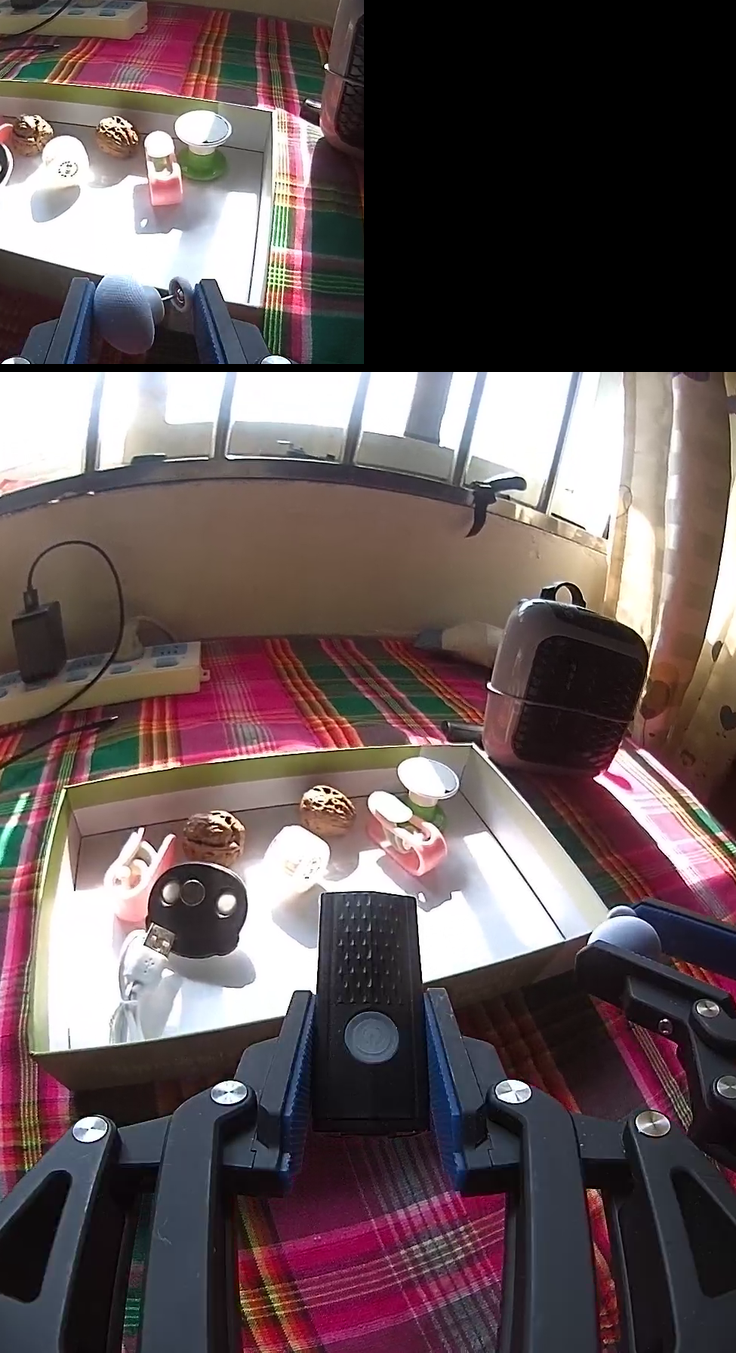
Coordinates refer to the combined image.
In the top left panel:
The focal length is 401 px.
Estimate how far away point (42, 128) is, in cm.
26.2
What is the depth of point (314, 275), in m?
0.199
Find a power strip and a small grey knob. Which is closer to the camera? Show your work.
Power strip: pixel (86, 20), depth ≈ 42.8 cm
Small grey knob: pixel (124, 319), depth ≈ 10.5 cm
Compare the depths: 10.5 < 42.8
Answer: small grey knob
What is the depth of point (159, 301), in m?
0.110
